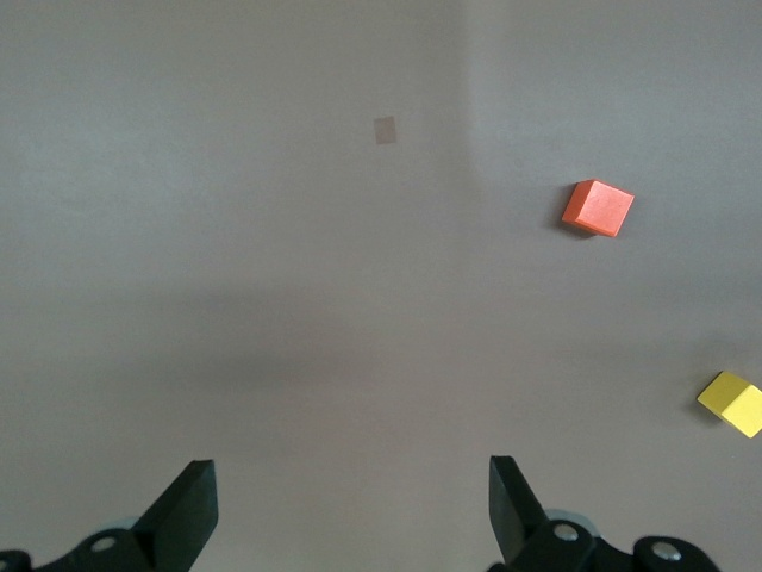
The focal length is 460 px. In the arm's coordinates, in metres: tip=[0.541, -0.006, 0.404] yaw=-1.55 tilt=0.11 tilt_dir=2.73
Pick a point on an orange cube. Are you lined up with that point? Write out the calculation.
Orange cube: at (599, 205)
Where the gripper would land: (391, 279)
Gap right in the image ≈ 0.229 m
Gap up in the image ≈ 0.085 m
Image right, in the arm's axes = (cos(yaw), sin(yaw)) = (cos(-1.55), sin(-1.55)) = (0.021, -1.000)
Image up, in the arm's axes = (-sin(yaw), cos(yaw)) = (1.000, 0.021)
Move = gap right × image right + gap up × image up = 0.229 × (0.021, -1.000) + 0.085 × (1.000, 0.021) = (0.090, -0.227) m
Goal = tip + move = (0.541, -0.006) + (0.090, -0.227) = (0.631, -0.233) m
Length of the move = √(0.090² + (-0.227)²) = 0.244 m
Lined up (within 0.02 m)? 0.244 ≥ 0.02, so no
